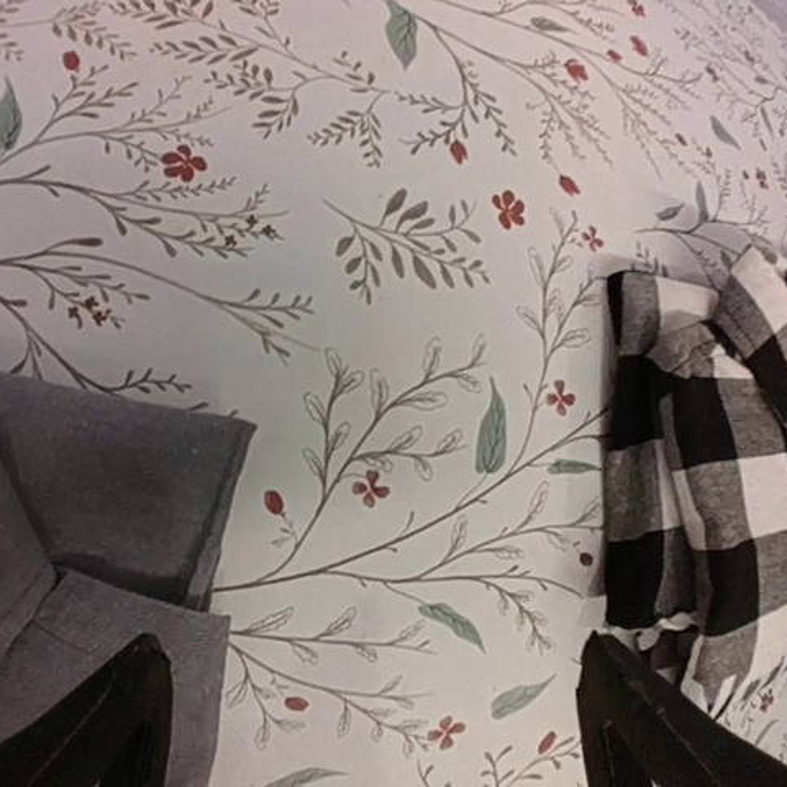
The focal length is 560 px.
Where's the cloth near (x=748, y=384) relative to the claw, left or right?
Right
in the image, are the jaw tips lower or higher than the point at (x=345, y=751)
Higher
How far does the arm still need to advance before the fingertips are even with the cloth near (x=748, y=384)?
126 millimeters
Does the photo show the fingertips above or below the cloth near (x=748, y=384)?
Below
